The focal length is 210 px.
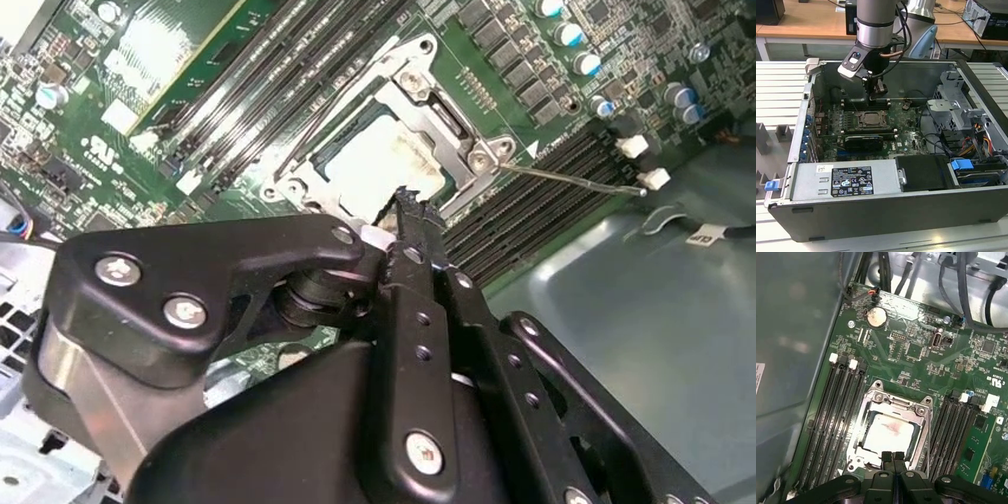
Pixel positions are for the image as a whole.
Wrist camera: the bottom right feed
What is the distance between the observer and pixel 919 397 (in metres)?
0.22

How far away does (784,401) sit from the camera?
0.16m

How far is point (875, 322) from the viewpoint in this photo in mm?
215

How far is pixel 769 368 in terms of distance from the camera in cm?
12.5

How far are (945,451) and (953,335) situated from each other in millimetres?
123

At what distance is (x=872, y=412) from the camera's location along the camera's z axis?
0.22 m

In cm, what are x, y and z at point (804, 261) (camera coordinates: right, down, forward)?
(-4.4, -6.6, 11.8)

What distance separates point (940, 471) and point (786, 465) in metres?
0.16

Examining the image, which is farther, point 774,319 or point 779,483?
point 779,483

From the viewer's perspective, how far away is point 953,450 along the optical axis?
0.718ft

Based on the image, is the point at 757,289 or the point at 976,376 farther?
the point at 976,376

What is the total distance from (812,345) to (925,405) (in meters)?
0.13

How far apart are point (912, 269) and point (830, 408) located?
17.9cm

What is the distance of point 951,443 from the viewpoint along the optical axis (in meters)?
0.22

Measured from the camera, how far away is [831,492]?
0.09 meters

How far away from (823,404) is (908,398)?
89mm

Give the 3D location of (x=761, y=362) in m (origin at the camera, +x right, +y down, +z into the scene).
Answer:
(-0.067, -0.008, 0.115)

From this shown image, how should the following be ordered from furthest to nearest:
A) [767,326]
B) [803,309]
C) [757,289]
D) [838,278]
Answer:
[838,278]
[803,309]
[767,326]
[757,289]

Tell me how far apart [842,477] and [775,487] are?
0.438 ft

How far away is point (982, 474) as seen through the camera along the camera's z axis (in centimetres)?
22.3

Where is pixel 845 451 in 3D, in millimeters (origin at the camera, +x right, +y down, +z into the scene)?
(-38, 78, 221)

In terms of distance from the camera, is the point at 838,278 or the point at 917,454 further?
the point at 917,454

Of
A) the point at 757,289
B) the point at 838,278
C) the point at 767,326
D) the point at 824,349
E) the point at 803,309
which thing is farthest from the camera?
the point at 824,349
